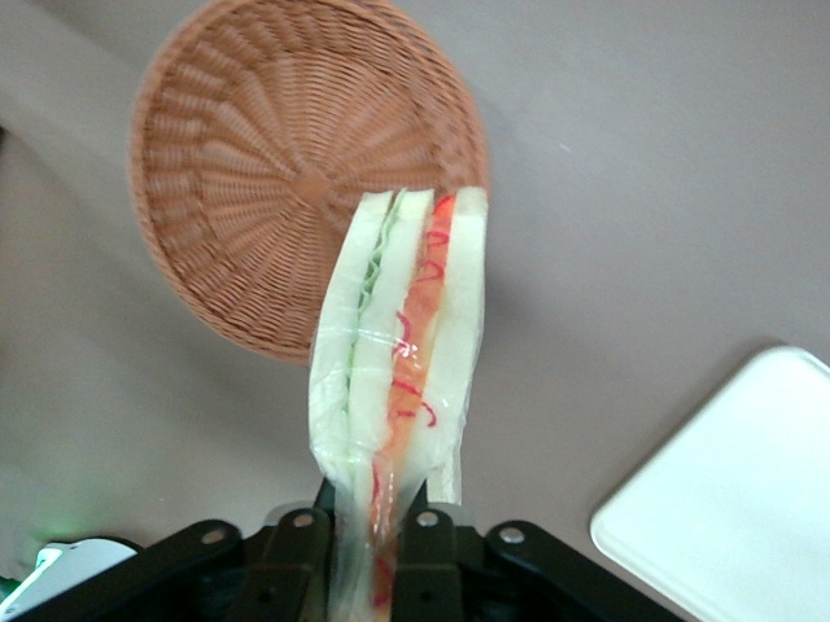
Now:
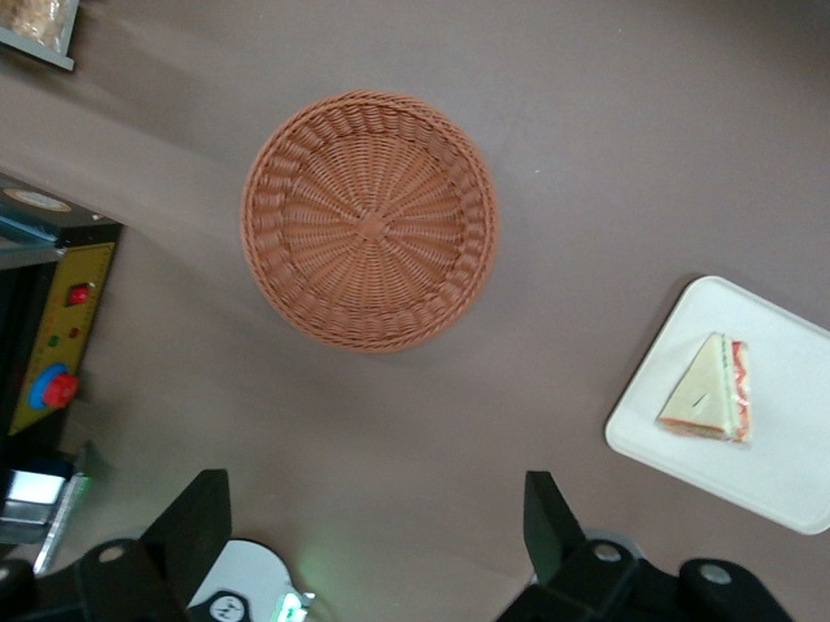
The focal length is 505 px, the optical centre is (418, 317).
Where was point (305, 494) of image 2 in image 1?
[199, 506]
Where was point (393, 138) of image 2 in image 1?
[361, 64]
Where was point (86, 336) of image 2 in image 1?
out of view
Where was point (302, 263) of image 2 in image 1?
[220, 222]
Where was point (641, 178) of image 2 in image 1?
[722, 185]
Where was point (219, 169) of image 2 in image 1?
[128, 73]
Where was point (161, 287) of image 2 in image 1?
[47, 219]
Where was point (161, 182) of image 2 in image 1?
[52, 78]
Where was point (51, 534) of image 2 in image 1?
out of view
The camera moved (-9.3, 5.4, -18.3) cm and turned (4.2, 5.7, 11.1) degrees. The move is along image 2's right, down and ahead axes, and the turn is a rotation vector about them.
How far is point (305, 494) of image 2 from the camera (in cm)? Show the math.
Same point in image 1: (199, 506)
Lens distortion: small
With the camera's turn undone = (199, 506) rotated by (-4.2, -5.7, -11.1) degrees = (176, 607)
Disparity in x = 176 - 305 = -129 px
Pixels from centre = 176 - 418 = -242 px
Depth = (focal length × move right - pixels from centre × move ahead) / disparity = (505 × (-9.3) - (-242) × (-18.3)) / (-129) = (-4696.5 - 4428.6) / (-129) = -9125.1 / (-129) = 70.7 cm
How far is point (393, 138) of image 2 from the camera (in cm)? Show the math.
Same point in image 1: (361, 64)
Lens distortion: small
With the camera's turn undone = (361, 64) rotated by (-4.2, -5.7, -11.1) degrees = (268, 124)
Disparity in x = 268 - 393 = -125 px
Pixels from centre = 268 - 418 = -150 px
Depth = (focal length × move right - pixels from centre × move ahead) / disparity = (505 × (-9.3) - (-150) × (-18.3)) / (-125) = (-4696.5 - 2745) / (-125) = -7441.5 / (-125) = 59.5 cm
